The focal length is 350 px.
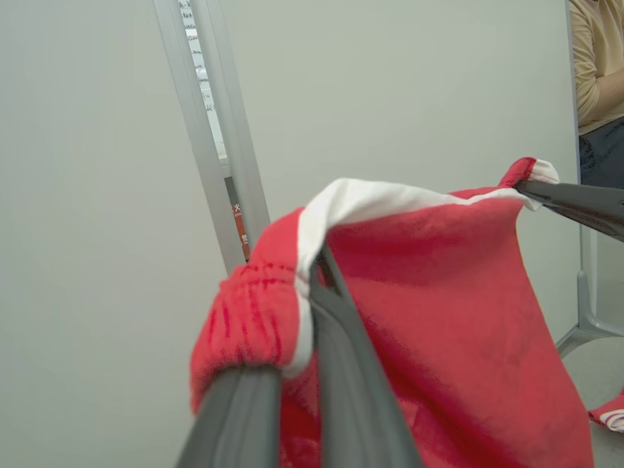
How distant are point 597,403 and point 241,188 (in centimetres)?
56.3

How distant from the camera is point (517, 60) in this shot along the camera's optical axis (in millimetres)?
761

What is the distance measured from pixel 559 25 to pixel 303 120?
762 millimetres

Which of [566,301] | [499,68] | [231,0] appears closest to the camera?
[231,0]

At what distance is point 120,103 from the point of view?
379mm

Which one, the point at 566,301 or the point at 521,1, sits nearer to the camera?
the point at 521,1

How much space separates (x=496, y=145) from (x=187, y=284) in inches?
26.57

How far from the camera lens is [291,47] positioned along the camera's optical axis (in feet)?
1.59

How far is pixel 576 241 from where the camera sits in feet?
3.13

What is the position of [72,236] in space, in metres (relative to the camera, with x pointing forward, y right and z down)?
(0.368, -0.269, 0.003)

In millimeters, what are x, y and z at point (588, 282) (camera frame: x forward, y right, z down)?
(997, 755, 131)

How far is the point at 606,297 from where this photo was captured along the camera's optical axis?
1035 mm

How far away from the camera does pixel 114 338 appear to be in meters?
0.40

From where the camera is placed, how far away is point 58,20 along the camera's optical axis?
338mm

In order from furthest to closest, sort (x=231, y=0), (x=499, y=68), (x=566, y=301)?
(x=566, y=301) > (x=499, y=68) > (x=231, y=0)

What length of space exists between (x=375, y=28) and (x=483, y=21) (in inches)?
11.31

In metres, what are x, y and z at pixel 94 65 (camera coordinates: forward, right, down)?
(0.360, -0.241, -0.188)

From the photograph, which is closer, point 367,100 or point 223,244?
point 223,244

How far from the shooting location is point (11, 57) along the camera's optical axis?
12.58 inches

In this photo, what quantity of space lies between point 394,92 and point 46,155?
513 mm

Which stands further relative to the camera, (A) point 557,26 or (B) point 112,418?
(A) point 557,26

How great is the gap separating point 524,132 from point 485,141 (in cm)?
14.1

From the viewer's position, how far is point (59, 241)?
36.3 cm
